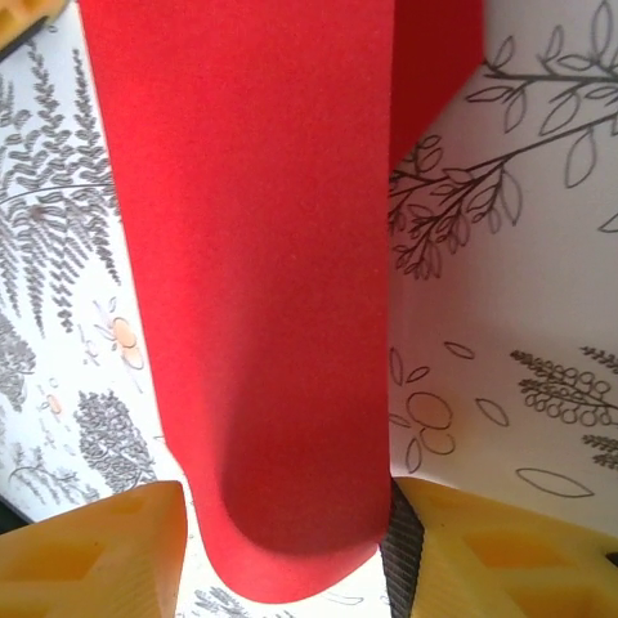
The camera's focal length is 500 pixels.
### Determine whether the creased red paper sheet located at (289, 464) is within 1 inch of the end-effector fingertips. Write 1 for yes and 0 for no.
1

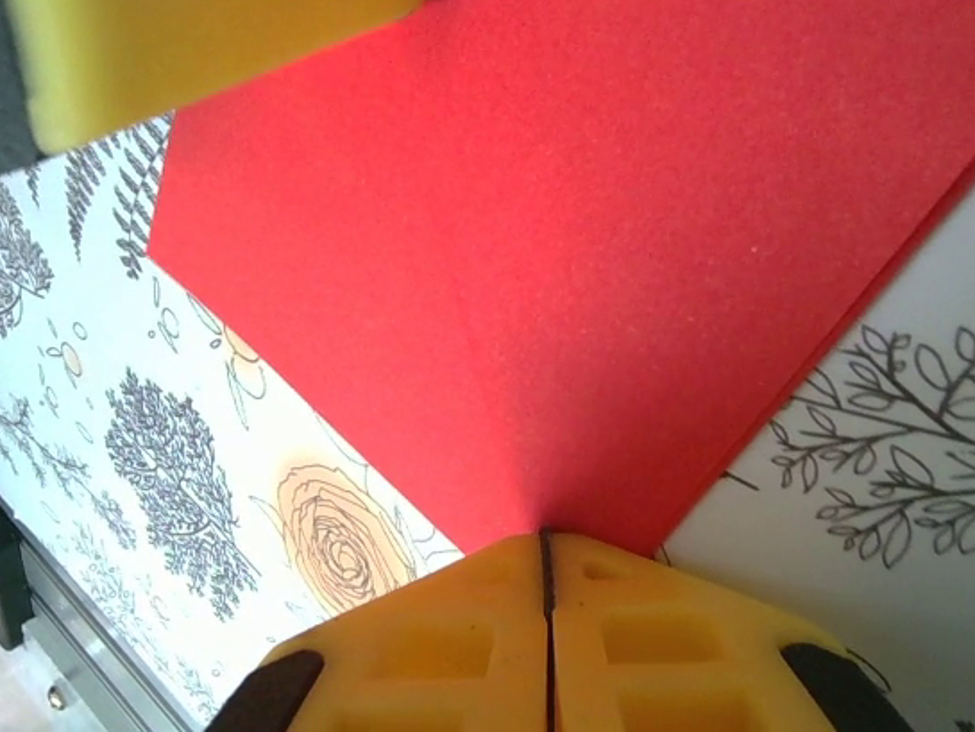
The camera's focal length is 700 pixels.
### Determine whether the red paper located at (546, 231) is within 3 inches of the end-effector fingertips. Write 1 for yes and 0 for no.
1

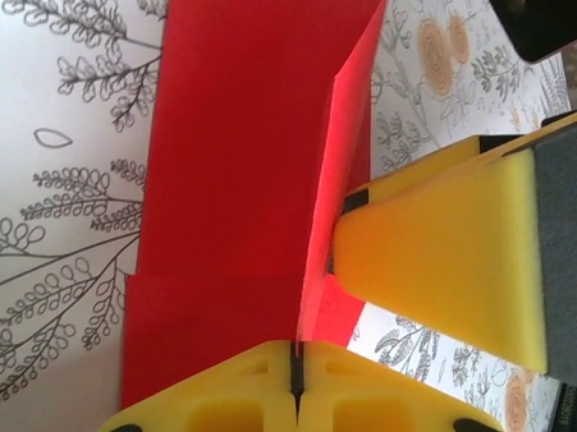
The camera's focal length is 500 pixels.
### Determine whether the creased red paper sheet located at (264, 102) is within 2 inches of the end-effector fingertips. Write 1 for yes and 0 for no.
0

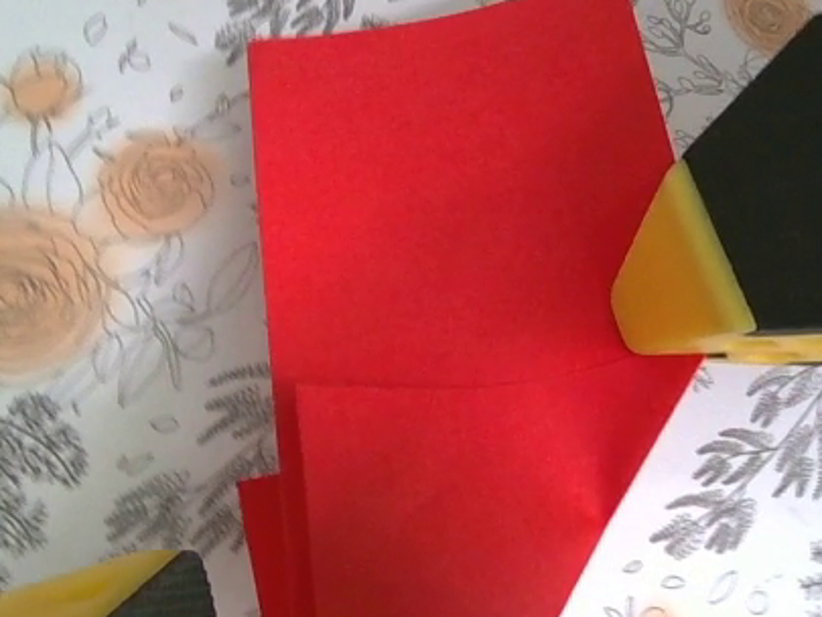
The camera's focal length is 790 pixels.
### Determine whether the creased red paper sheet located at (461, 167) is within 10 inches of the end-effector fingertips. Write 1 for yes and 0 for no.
1

